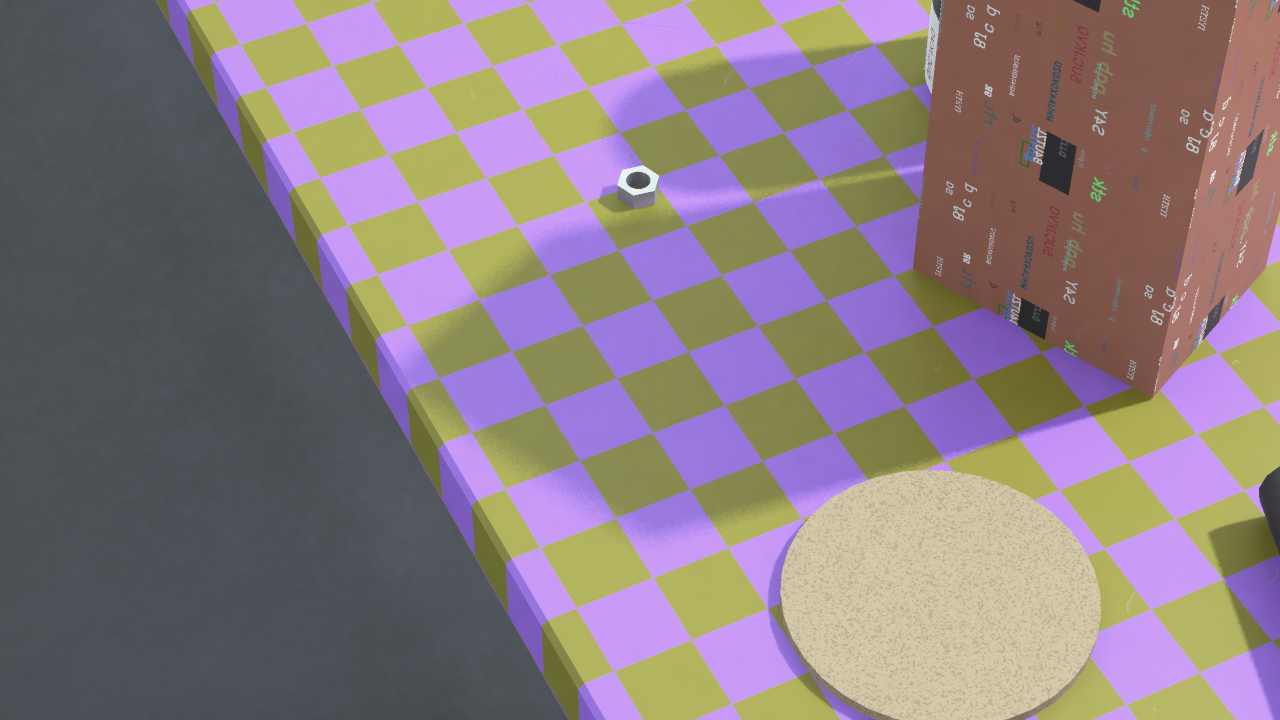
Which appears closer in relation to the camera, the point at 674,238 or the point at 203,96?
the point at 674,238

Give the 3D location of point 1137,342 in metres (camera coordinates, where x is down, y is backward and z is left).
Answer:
(-0.005, -0.845, -0.155)

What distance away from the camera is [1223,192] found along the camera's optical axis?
0.81 metres

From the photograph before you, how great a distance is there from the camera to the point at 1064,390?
0.86m

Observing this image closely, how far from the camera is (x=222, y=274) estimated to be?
1878 millimetres

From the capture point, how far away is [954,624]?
794 mm

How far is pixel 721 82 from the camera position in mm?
956

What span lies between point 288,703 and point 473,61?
2.498ft

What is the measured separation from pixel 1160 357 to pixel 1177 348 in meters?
0.01

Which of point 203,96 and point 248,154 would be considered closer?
point 248,154

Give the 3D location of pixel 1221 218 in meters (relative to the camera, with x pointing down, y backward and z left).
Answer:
(-0.043, -0.823, -0.176)

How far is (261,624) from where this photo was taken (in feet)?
5.51

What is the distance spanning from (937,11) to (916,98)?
0.04 meters

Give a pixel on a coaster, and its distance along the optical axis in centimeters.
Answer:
(940,599), 80.0 centimeters

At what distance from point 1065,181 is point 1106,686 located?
153 millimetres

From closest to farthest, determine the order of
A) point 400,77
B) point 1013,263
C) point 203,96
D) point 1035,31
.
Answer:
point 1035,31 → point 1013,263 → point 400,77 → point 203,96

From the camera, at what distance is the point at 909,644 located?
789mm

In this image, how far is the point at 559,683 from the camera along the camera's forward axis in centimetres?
80.4
